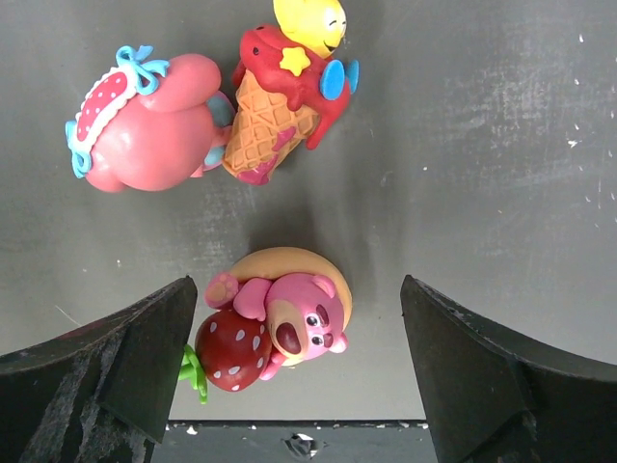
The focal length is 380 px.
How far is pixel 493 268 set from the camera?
16.5cm

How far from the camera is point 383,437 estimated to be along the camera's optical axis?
0.203 m

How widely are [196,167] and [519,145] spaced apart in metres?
0.123

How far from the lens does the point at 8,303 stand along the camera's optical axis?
0.213 m

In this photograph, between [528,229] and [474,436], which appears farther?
[528,229]

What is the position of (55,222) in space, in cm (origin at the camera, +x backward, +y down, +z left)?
(-19.1, -0.6, 12.9)

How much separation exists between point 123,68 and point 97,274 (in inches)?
4.95

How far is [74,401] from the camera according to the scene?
0.070 metres

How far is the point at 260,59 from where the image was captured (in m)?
0.115

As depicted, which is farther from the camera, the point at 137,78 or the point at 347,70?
the point at 347,70

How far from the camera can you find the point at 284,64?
112mm

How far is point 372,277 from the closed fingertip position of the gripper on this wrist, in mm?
42

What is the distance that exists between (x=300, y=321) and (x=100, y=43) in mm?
143

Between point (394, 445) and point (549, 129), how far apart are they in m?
0.172

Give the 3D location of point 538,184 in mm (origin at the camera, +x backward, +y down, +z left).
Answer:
(-151, -20, -93)

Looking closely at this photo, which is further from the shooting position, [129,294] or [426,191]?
[129,294]

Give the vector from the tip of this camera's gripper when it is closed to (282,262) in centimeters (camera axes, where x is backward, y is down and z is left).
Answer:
(-1.1, -0.8, 0.7)

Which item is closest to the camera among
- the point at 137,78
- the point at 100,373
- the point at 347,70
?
the point at 100,373

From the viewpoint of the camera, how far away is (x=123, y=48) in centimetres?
11.1

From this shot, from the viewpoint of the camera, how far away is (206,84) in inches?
4.63

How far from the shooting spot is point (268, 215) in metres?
0.172

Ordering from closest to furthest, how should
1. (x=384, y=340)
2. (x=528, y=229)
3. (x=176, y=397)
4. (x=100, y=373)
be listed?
1. (x=100, y=373)
2. (x=528, y=229)
3. (x=384, y=340)
4. (x=176, y=397)

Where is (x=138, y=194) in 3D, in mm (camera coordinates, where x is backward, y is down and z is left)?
(-179, -19, 81)

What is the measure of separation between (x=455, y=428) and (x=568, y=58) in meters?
0.133

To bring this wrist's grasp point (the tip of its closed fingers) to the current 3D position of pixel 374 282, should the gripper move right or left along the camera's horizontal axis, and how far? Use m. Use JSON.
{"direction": "right", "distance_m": 0.034}

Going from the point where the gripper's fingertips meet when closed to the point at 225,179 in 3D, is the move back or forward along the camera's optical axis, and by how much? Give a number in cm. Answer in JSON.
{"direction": "forward", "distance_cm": 2.1}

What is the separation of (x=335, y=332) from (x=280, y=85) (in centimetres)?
9.3
